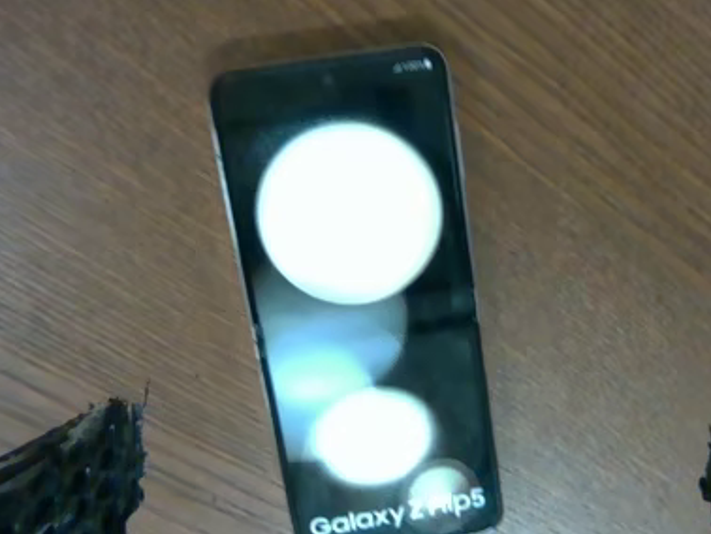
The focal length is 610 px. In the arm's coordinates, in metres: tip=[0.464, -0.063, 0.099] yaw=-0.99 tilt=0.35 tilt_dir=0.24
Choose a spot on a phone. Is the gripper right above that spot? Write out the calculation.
Phone: pixel (354, 298)
Where the gripper would land: (395, 296)
Gap right in the image ≈ -0.014 m
Gap up in the image ≈ -0.001 m
Image right, in the arm's axes = (cos(yaw), sin(yaw)) = (cos(-0.99), sin(-0.99)) = (0.549, -0.836)
Image up, in the arm's axes = (-sin(yaw), cos(yaw)) = (0.836, 0.549)
Move = gap right × image right + gap up × image up = -0.014 × (0.549, -0.836) + (-0.001) × (0.836, 0.549) = (-0.009, 0.011) m
Target = tip + move = (0.464, -0.063) + (-0.009, 0.011) = (0.455, -0.052) m
Length of the move = √((-0.009)² + 0.011²) = 0.014 m
Lined up (within 0.02 m)? 0.014 < 0.02, so yes
